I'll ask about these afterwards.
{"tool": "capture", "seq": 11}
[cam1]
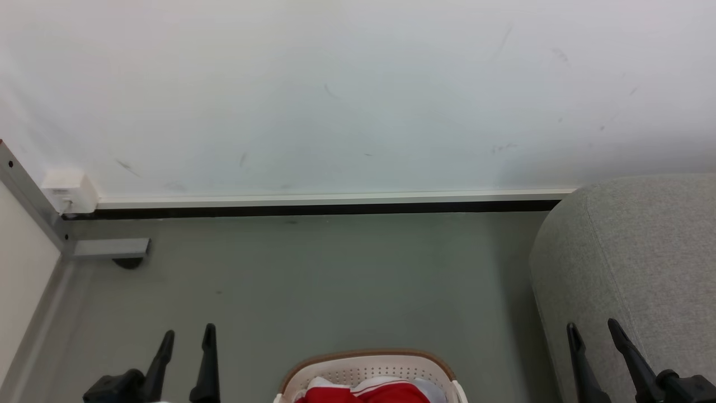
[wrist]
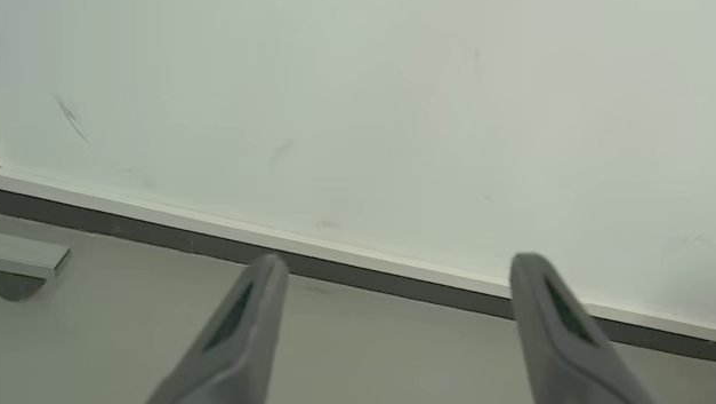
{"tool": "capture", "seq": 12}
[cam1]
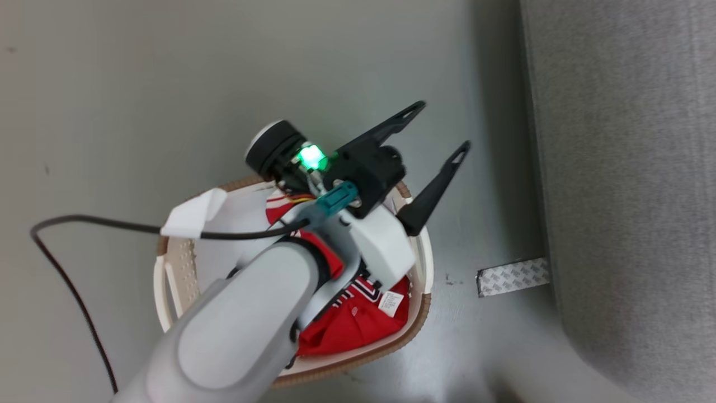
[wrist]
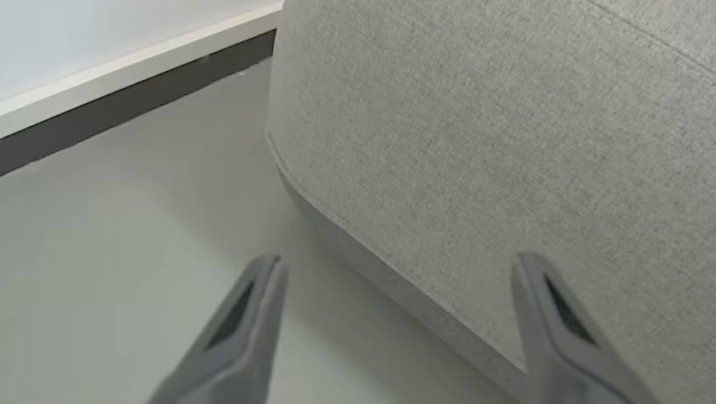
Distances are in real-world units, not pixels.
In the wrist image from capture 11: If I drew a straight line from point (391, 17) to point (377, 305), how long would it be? Best guess: 40.3cm.
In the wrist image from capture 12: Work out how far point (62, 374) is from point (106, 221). approx 15.0cm
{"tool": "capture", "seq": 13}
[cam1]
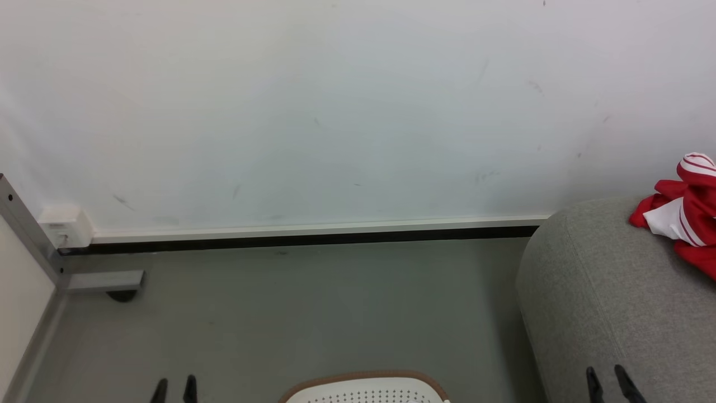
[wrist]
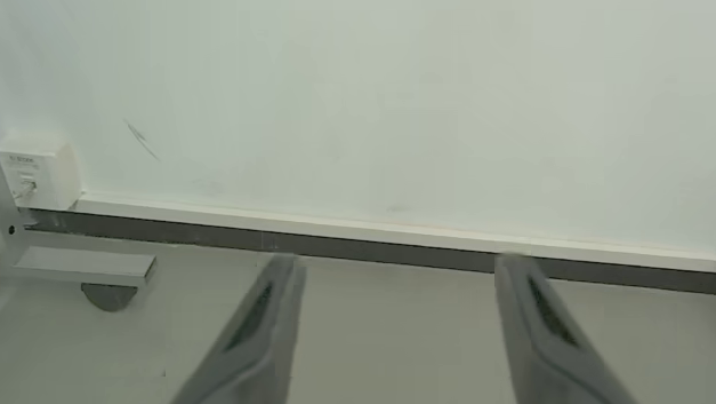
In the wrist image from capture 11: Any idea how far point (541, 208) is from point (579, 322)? About 69.3cm apart.
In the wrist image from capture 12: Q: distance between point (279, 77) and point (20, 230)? About 27.7cm, straight-line.
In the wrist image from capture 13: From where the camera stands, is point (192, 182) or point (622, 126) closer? Point (622, 126) is nearer the lens.
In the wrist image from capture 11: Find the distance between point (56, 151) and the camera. 75.5cm.
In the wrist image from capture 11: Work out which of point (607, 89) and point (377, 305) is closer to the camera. That's point (607, 89).
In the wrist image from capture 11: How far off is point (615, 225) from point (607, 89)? Around 20.1cm.
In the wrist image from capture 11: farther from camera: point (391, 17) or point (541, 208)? That would be point (541, 208).
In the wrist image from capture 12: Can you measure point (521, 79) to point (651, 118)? My estimate is 6.5cm.
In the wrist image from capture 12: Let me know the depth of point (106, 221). 51.4cm, roughly.
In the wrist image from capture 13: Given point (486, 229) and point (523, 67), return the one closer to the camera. Should be point (523, 67).
